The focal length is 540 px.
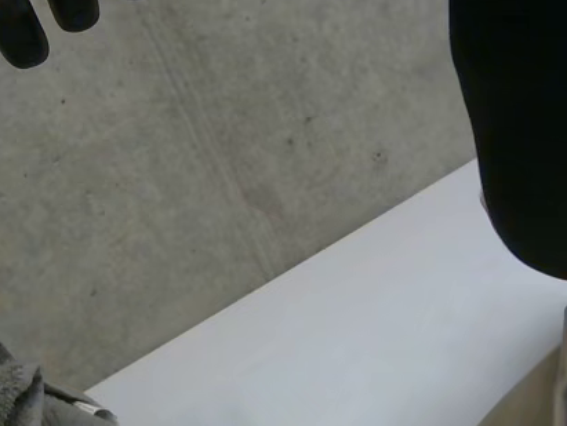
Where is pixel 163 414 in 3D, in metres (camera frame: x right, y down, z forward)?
(-0.115, 0.191, 0.515)

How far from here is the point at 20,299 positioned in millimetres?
604

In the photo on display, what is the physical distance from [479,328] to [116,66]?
1.550 ft

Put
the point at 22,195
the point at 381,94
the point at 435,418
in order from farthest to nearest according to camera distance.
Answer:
the point at 381,94 > the point at 22,195 > the point at 435,418

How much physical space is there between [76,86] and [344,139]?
0.355m

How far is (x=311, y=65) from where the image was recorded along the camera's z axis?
0.716m

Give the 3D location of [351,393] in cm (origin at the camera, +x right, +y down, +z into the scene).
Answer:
(5.1, 13.8, 42.8)

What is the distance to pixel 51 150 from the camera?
600 mm

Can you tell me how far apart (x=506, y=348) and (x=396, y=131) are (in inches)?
16.96

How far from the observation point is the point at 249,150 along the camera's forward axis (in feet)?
2.279

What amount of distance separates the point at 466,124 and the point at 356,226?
0.236m

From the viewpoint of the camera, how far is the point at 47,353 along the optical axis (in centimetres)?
62.2

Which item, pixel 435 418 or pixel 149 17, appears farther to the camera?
pixel 149 17

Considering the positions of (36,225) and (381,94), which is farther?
(381,94)

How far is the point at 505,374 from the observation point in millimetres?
381

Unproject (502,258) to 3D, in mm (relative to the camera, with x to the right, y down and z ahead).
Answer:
(202, 41, 520)

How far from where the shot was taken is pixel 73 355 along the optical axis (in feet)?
2.082

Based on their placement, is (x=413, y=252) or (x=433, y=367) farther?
(x=413, y=252)

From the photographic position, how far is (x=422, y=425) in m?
0.367

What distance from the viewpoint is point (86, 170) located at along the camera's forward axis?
2.026ft

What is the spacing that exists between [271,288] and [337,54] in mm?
325

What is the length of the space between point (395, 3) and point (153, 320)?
1.768 ft

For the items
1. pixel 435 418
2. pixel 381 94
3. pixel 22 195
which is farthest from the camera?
pixel 381 94
